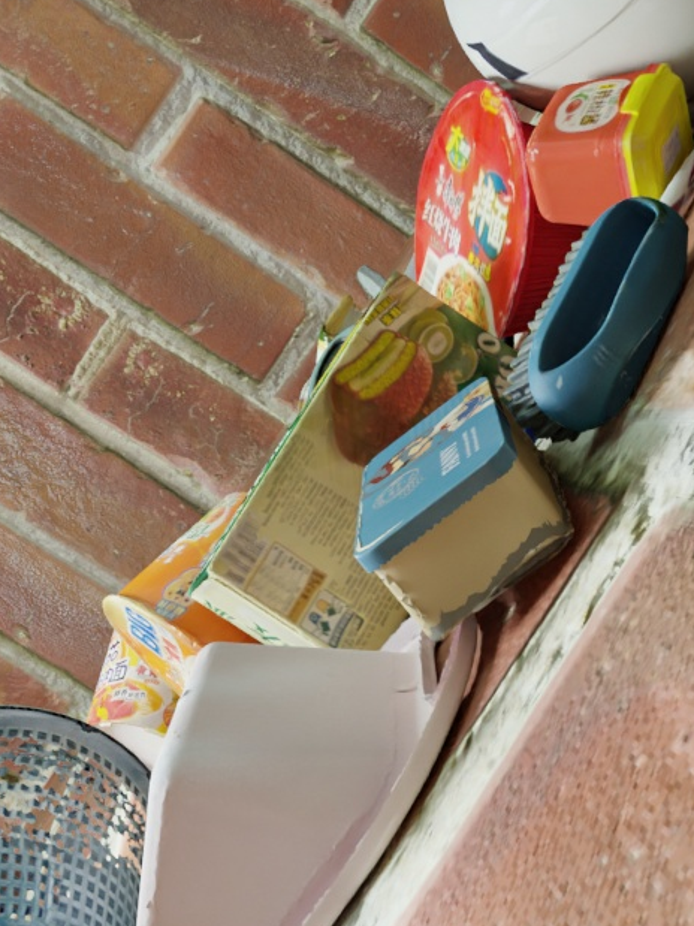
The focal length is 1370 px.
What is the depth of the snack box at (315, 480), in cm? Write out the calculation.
Opposite edges: (447, 306), (275, 645)
Real span across the view: about 23.2 cm
Span in the image = sqrt((447 - 275)^2 + (645 - 306)^2) = 380 px
Distance from the camera = focal length * real span / span in the image = 1370 * 23.2 / 380 = 83.6 cm
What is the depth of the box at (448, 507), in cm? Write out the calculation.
Opposite edges: (367, 572), (536, 447)
Real span across the view: about 10.0 cm
Span in the image = sqrt((536 - 367)^2 + (572 - 447)^2) = 210 px
Distance from the camera = focal length * real span / span in the image = 1370 * 10.0 / 210 = 65.2 cm
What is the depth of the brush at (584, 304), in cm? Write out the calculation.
Opposite edges: (663, 203), (538, 439)
Real span across the view: about 12.8 cm
Span in the image = sqrt((663 - 538)^2 + (439 - 203)^2) = 267 px
Distance from the camera = focal length * real span / span in the image = 1370 * 12.8 / 267 = 65.7 cm
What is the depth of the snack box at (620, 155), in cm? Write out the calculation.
Opposite edges: (526, 145), (693, 145)
Real span across the view: about 10.0 cm
Span in the image = 693 - 526 = 167 px
Distance from the camera = focal length * real span / span in the image = 1370 * 10.0 / 167 = 82.0 cm
